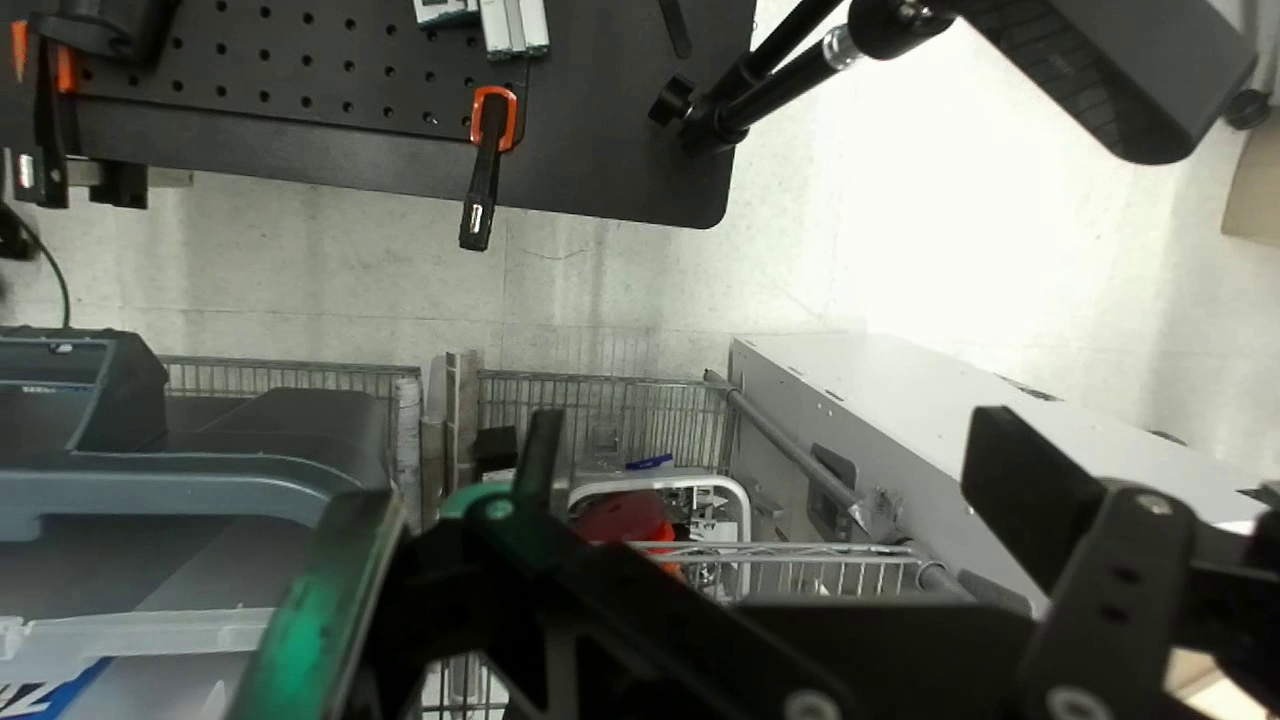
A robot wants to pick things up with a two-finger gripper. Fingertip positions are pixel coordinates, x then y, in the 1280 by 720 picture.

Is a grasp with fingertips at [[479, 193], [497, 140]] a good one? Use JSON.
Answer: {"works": false, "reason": "too_narrow"}

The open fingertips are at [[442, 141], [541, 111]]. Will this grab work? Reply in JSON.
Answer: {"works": true}

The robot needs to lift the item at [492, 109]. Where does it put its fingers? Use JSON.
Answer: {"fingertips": [[460, 159], [516, 174]]}

